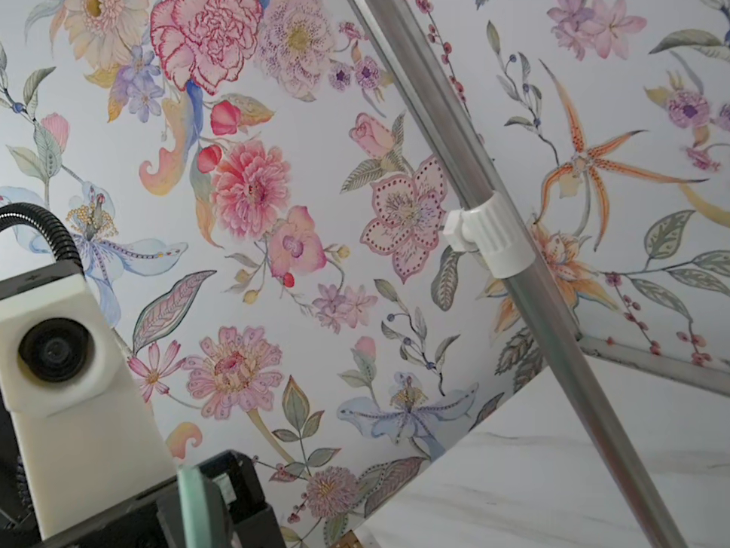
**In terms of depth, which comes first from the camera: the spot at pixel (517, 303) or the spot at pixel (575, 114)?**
The spot at pixel (517, 303).

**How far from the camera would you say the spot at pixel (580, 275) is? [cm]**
85.5 centimetres.

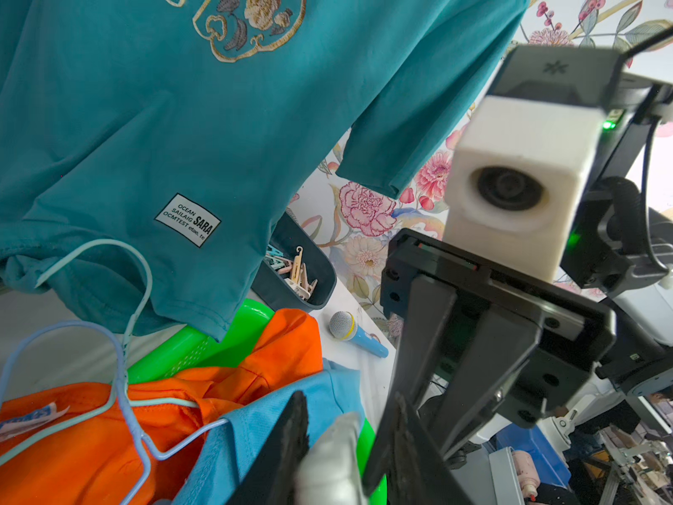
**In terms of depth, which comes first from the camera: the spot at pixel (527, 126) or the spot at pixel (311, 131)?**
The spot at pixel (527, 126).

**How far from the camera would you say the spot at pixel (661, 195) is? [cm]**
53.3 centimetres.

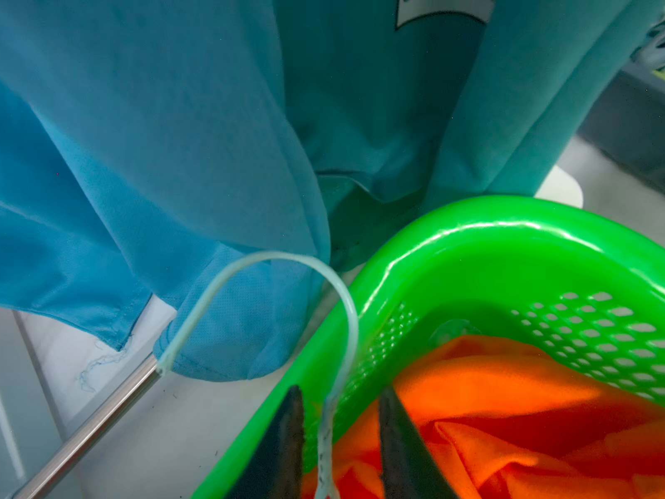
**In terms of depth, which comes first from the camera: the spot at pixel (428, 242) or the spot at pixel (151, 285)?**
The spot at pixel (428, 242).

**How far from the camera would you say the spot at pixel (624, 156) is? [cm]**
15.9 centimetres.

